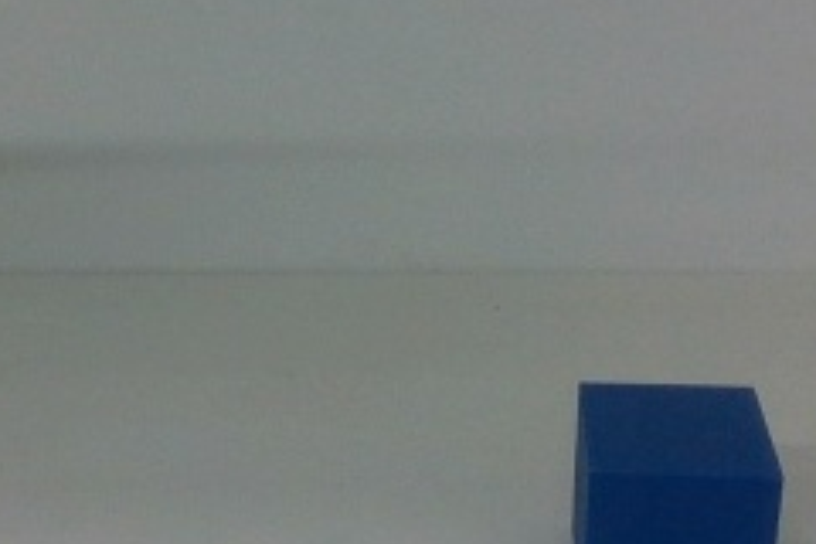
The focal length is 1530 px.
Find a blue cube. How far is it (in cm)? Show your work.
Location: (678, 508)
Opposite edges: (577, 505), (781, 511)
Size in the image = √((781 − 577)² + (511 − 505)²) = 204 px
Real size ≈ 5.3 cm
Distance = focal length × real size / size in the image = 1530 × 5.3 / 204 = 39.8 cm
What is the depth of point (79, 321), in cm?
63.0
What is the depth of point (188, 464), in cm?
51.8
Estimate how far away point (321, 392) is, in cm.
56.3
